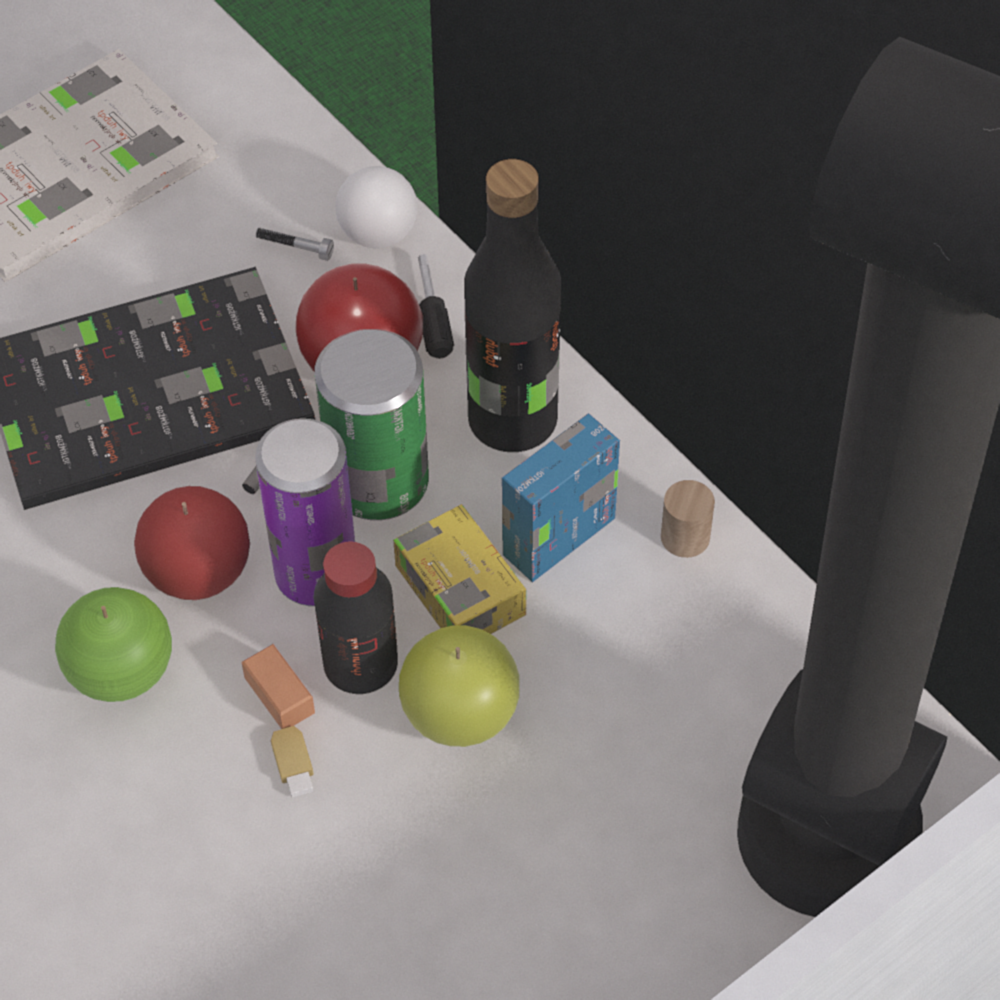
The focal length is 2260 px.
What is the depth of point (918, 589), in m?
1.016
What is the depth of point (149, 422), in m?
1.487
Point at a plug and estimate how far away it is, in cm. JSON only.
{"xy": [292, 760], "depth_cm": 134.8}
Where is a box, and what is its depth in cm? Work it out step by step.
Location: (559, 497)
Endpoints: (502, 541), (619, 450)
Size in the image = √((619 − 502)² + (541 − 450)²) = 148 px
Physical size ≈ 9.5 cm
Depth = focal length × physical size ÷ size in the image = 2260 × 9.5 ÷ 148 = 145.1 cm
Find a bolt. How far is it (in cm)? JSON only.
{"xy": [298, 242], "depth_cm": 157.6}
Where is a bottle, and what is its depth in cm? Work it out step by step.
Location: (512, 319)
Endpoints: (464, 306), (560, 306)
Size in the image = 560 − 464 = 96 px
Physical size ≈ 5.9 cm
Depth = focal length × physical size ÷ size in the image = 2260 × 5.9 ÷ 96 = 138.9 cm
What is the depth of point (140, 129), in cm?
163.2
